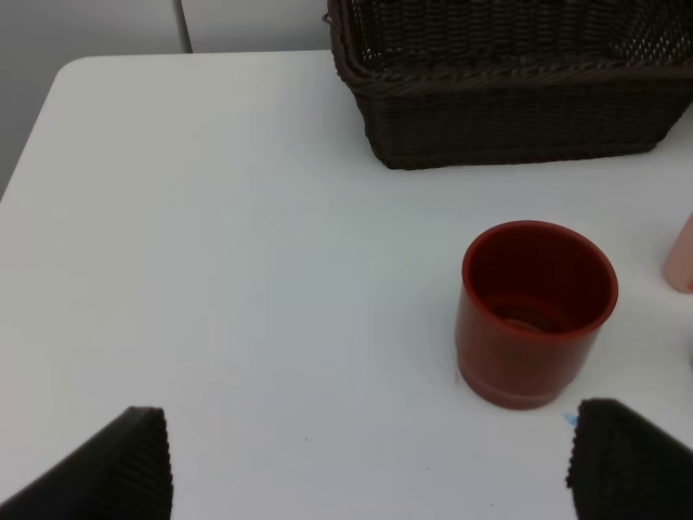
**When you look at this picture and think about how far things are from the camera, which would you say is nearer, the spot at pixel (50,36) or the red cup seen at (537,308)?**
The red cup seen at (537,308)

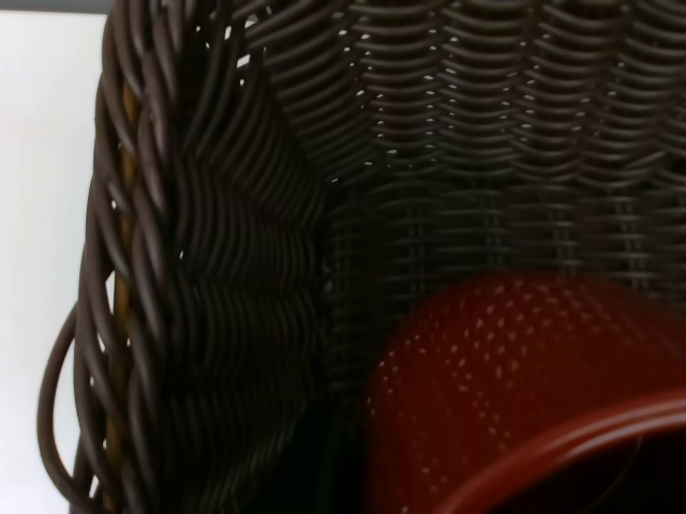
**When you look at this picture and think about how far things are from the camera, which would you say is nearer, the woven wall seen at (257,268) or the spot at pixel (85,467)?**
The spot at pixel (85,467)

